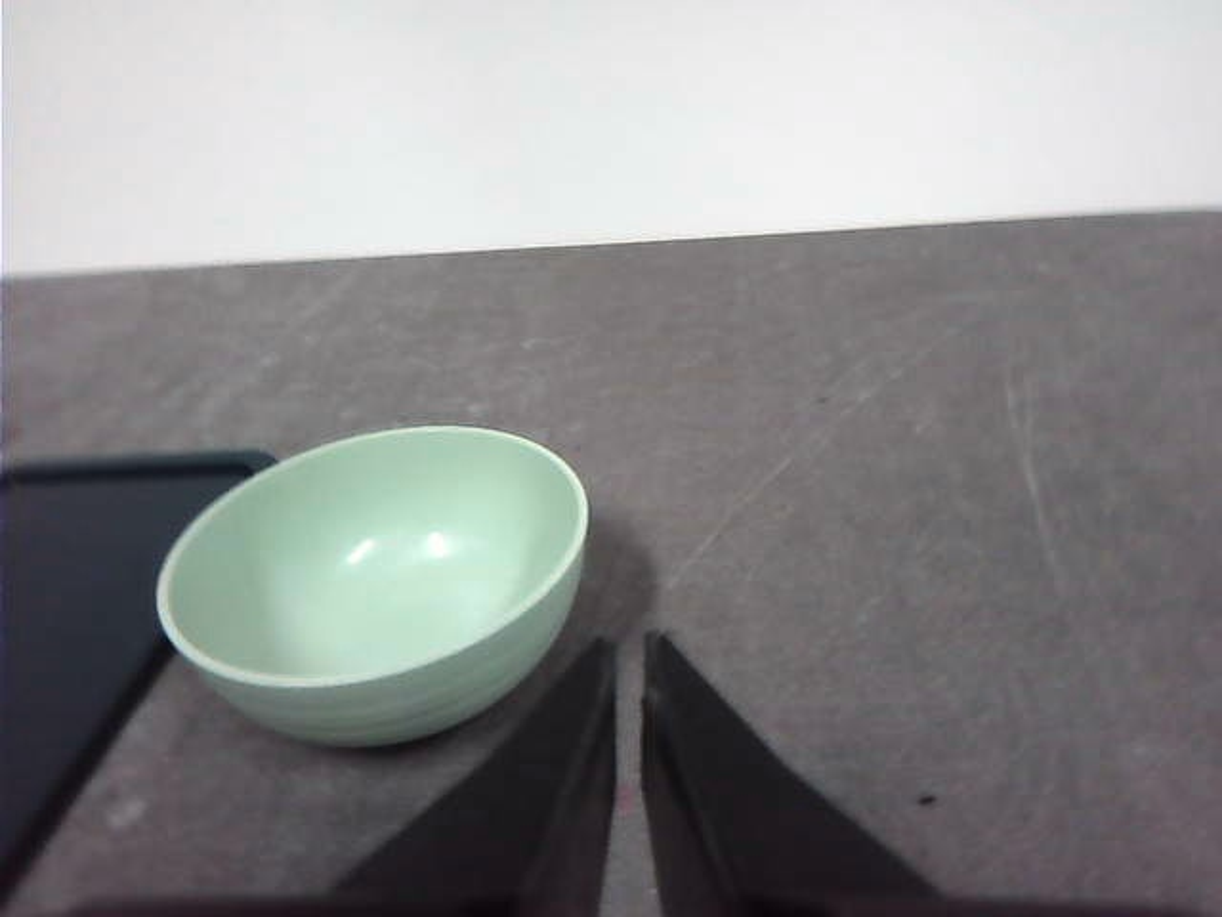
* **the bowl @ (x=384, y=581) physical width:** 0.123 meters.
* **the bowl @ (x=384, y=581) distance from viewpoint:** 0.349 meters.
